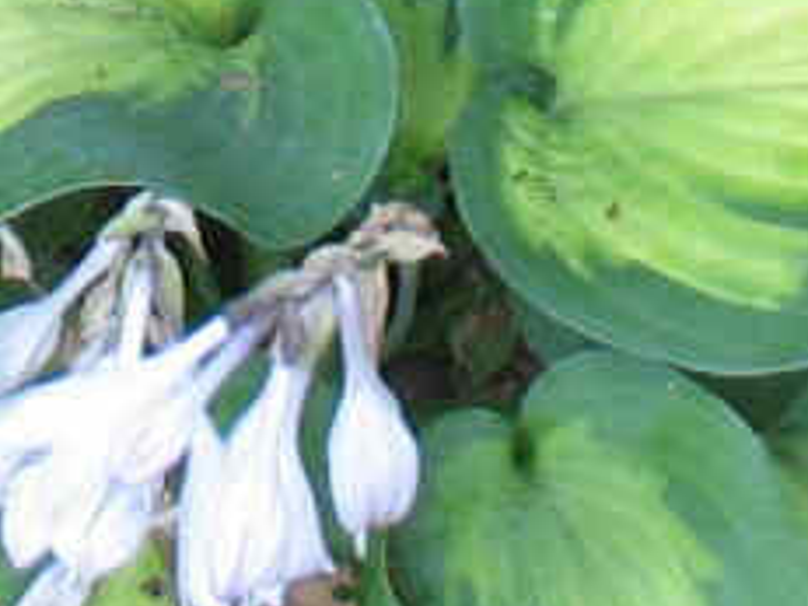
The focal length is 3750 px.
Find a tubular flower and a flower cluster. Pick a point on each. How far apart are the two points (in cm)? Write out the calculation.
Tubular flower: at (365, 432), depth ≈ 67.1 cm
Flower cluster: at (99, 429), depth ≈ 65.0 cm
Difference across the image ≈ 4.7 cm
Depth difference = 67.1 - 65.0 = 2.1 cm
Distance = sqrt(difference across the image^2 + depth difference^2) = sqrt(4.7^2 + 2.1^2) = 5.1 cm
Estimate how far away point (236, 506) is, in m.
0.654
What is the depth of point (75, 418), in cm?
65.2
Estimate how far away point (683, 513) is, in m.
0.736
